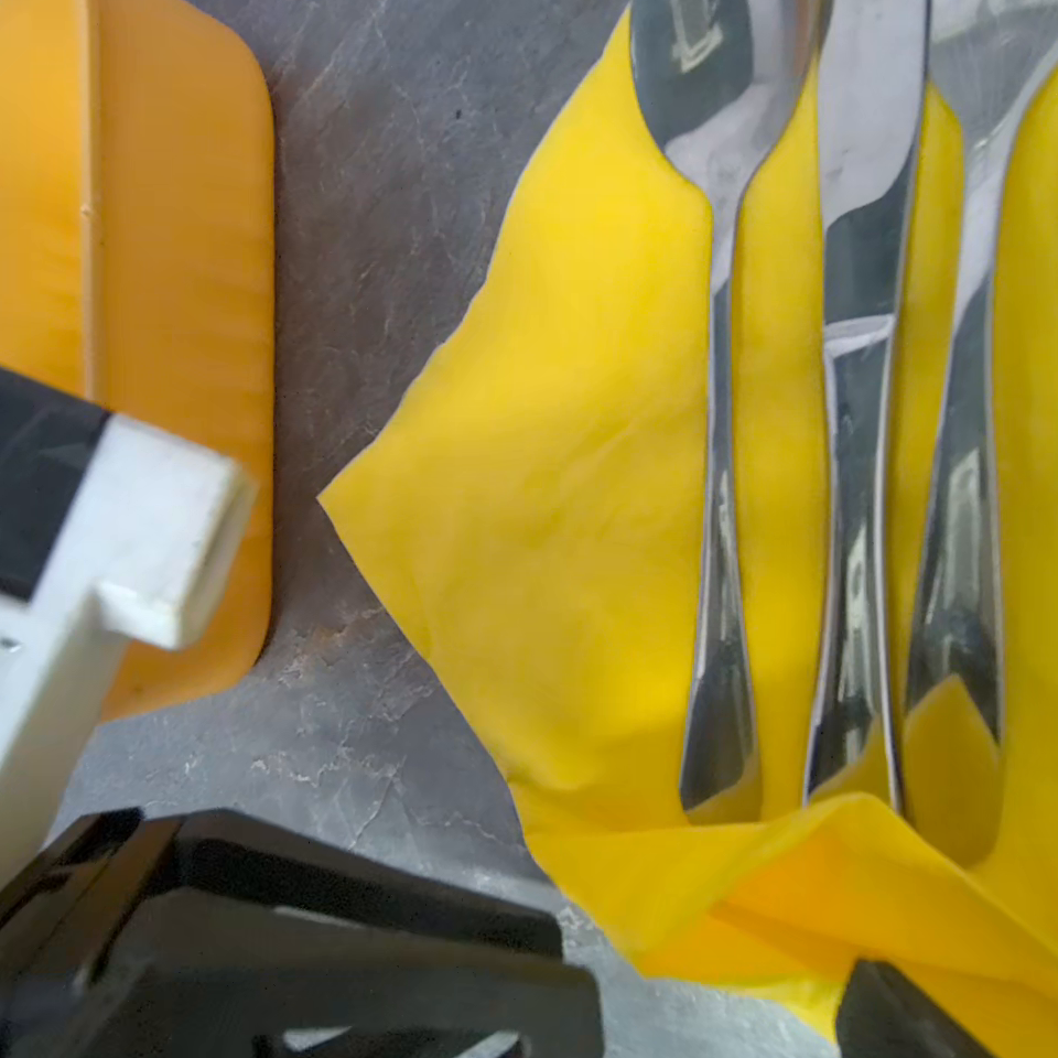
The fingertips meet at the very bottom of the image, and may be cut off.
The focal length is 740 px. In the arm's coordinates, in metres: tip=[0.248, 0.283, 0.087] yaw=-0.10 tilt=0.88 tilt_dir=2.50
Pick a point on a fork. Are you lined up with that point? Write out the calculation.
Fork: at (999, 54)
Going straight down, the gripper lands at: (721, 860)
Error right in the image ~ 0.037 m
Error up in the image ~ 0.122 m
Image right, in the arm's axes = (cos(yaw), sin(yaw)) = (cos(-0.10), sin(-0.10)) = (0.995, -0.100)
Image up, in the arm's axes = (-sin(yaw), cos(yaw)) = (0.100, 0.995)
Move = error right * image right + error up * image up = 0.037 * (0.995, -0.100) + 0.122 * (0.100, 0.995) = (0.049, 0.118) m
New position = tip + move = (0.248, 0.283) + (0.049, 0.118) = (0.297, 0.401) m
Distance to move = sqrt(0.049**2 + 0.118**2) = 0.128 m
Lined up (within 0.02 m)? 0.128 >= 0.02, so no
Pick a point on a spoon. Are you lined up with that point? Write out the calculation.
Spoon: at (718, 115)
Going straight down, the gripper lands at: (721, 860)
Error right in the image ~ -0.006 m
Error up in the image ~ 0.127 m
Image right, in the arm's axes = (cos(yaw), sin(yaw)) = (cos(-0.10), sin(-0.10)) = (0.995, -0.100)
Image up, in the arm's axes = (-sin(yaw), cos(yaw)) = (0.100, 0.995)
Move = error right * image right + error up * image up = -0.006 * (0.995, -0.100) + 0.127 * (0.100, 0.995) = (0.007, 0.127) m
New position = tip + move = (0.248, 0.283) + (0.007, 0.127) = (0.255, 0.410) m
Distance to move = sqrt(0.007**2 + 0.127**2) = 0.127 m
Lined up (within 0.02 m)? 0.127 >= 0.02, so no
